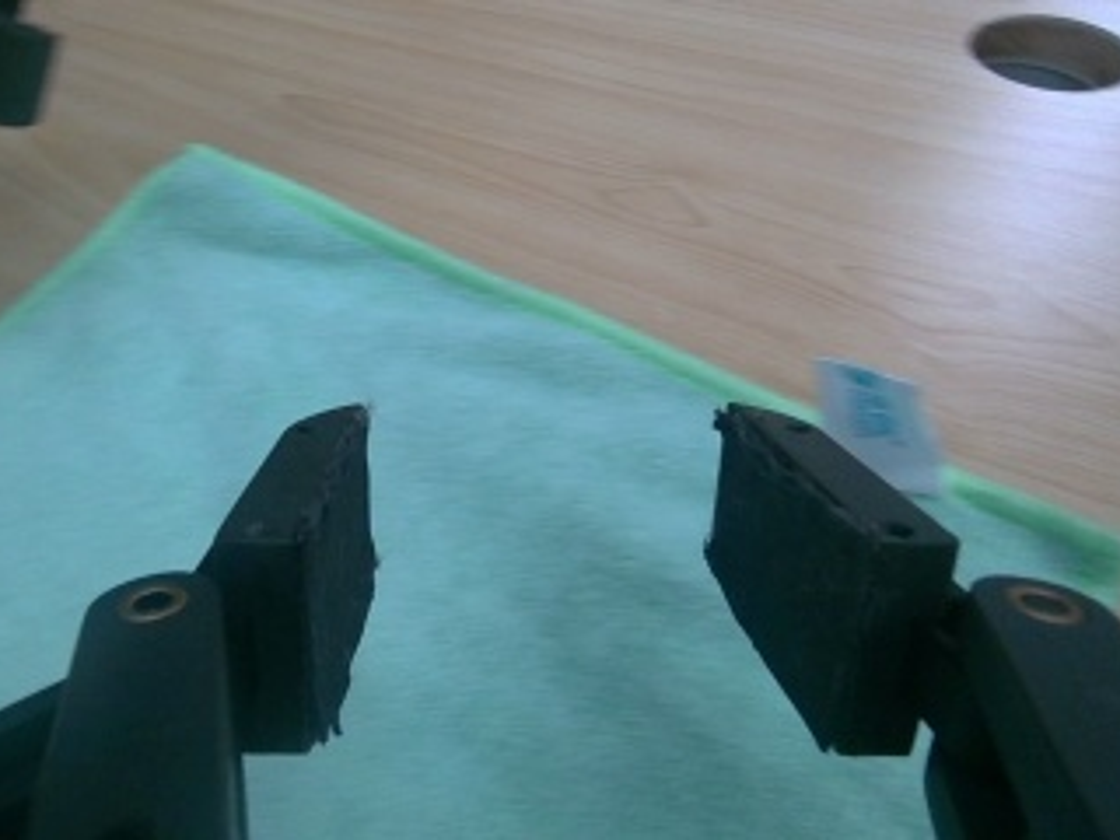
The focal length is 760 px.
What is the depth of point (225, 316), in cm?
20.5
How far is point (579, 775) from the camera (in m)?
0.131
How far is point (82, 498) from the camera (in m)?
0.173
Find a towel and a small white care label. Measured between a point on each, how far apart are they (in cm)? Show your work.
Towel: pixel (568, 708), depth ≈ 13.7 cm
Small white care label: pixel (880, 425), depth ≈ 16.8 cm
Gap across the image ≈ 8.9 cm
Depth gap = 16.8 - 13.7 = 3.1 cm
Straight-line distance = √(gap across the image² + depth gap²) = √(8.9² + 3.1²) = 9.4 cm
